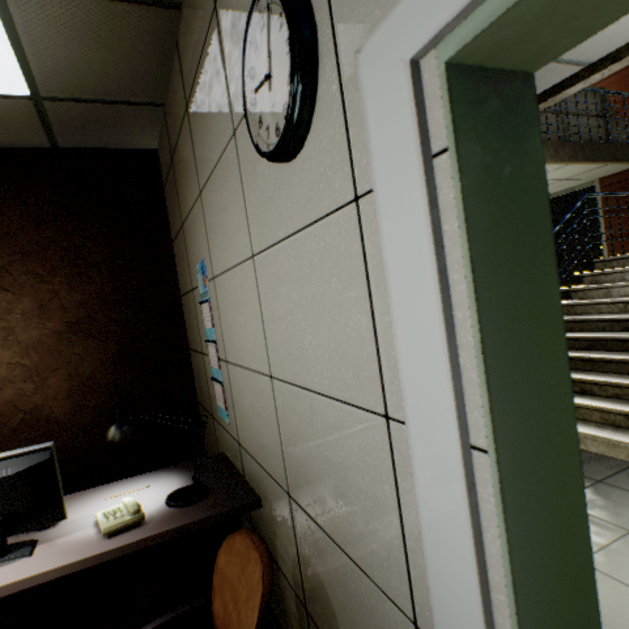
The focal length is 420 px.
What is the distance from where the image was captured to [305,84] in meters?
0.99

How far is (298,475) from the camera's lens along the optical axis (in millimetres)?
1549

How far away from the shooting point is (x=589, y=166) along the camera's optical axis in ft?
23.2

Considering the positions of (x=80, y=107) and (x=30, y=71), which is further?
(x=80, y=107)

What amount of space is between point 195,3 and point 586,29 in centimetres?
185

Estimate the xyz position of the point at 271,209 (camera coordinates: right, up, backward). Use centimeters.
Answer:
(-14, 35, -141)

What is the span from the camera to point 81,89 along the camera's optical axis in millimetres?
2679

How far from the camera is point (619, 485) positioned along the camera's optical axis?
10.6ft

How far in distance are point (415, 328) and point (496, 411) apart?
193 mm

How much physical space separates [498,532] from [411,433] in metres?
0.22

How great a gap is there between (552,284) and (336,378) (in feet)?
1.92

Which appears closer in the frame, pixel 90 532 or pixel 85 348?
pixel 90 532

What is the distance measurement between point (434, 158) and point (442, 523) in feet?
2.14

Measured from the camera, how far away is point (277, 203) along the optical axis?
1346mm

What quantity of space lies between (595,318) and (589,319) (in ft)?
0.27

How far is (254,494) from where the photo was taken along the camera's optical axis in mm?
1953

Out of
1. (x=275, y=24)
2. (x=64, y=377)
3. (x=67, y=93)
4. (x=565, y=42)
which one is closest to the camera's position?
(x=565, y=42)

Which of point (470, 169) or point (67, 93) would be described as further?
point (67, 93)

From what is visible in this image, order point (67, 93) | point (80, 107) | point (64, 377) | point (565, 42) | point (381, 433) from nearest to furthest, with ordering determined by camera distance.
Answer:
point (565, 42), point (381, 433), point (67, 93), point (80, 107), point (64, 377)

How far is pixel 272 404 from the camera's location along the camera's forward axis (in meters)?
1.72

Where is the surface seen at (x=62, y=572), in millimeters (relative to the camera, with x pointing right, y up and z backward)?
(-968, -990, -1577)

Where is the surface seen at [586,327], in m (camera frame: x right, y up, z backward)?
(3.36, -0.17, -5.22)

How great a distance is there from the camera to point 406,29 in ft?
2.24
